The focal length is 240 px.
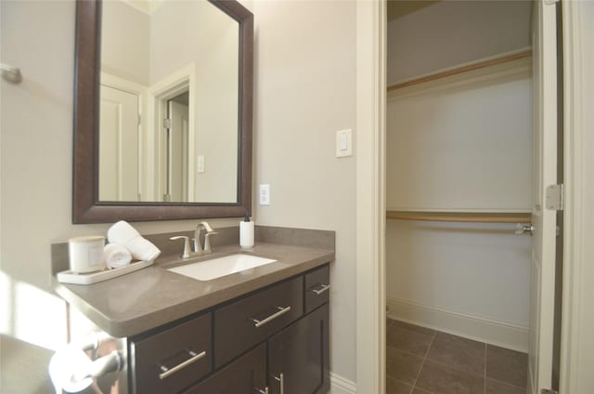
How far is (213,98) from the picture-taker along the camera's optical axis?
137 cm

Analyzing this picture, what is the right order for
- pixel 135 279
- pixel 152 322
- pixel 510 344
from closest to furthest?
pixel 152 322 → pixel 135 279 → pixel 510 344

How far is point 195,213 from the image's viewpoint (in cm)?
122

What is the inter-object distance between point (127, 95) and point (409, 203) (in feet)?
6.94

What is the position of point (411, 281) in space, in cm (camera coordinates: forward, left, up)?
(214, -101, -74)

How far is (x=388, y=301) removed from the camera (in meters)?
2.24

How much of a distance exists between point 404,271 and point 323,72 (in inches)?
71.1

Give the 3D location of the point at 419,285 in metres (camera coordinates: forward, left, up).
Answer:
(2.10, -1.06, -0.77)

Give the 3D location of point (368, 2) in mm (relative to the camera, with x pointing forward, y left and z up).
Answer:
(1111, -329, 890)

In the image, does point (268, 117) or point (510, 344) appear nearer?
point (268, 117)

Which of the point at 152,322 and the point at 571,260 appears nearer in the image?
the point at 152,322

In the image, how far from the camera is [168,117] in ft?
3.83

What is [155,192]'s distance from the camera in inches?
43.2

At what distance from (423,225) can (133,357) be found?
2.14 metres

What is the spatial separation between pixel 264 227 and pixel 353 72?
951mm

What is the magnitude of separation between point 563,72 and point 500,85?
3.81 ft

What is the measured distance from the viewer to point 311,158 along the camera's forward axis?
4.24 ft

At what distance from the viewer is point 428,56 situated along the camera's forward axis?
6.86 feet

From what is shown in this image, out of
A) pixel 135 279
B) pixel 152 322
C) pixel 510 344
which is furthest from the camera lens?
pixel 510 344

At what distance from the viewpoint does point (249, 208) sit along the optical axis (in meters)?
1.47

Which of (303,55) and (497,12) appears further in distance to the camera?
(497,12)

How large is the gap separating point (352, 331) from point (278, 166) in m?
0.94

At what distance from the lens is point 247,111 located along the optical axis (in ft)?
4.78
